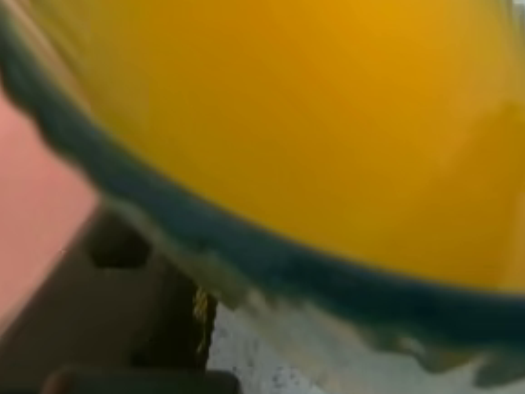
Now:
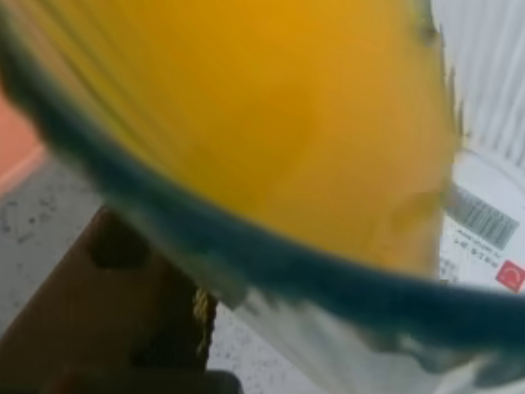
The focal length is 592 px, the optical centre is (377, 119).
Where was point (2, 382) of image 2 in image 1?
on the gripper
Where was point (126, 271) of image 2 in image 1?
on the gripper
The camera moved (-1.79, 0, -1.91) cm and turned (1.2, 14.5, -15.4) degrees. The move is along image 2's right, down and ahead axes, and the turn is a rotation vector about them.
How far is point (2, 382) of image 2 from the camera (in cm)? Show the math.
Same point in image 1: it moves with the camera, so can't triangulate
Depth by eye ≈ 6.4 cm
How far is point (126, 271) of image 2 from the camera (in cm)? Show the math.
Same point in image 1: it moves with the camera, so can't triangulate
Depth by eye ≈ 7.9 cm
